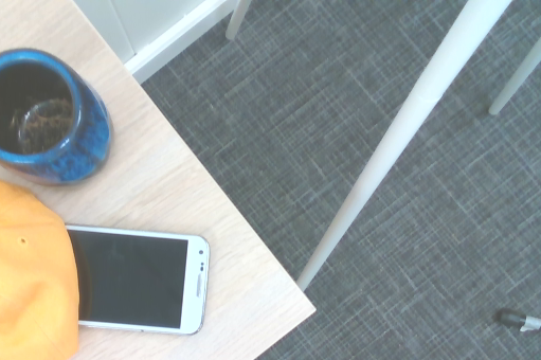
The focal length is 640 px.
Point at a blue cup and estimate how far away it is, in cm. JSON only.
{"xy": [35, 118], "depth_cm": 43.4}
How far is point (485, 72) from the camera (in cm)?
115.7
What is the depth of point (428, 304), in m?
1.123
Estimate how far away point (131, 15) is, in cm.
99.9
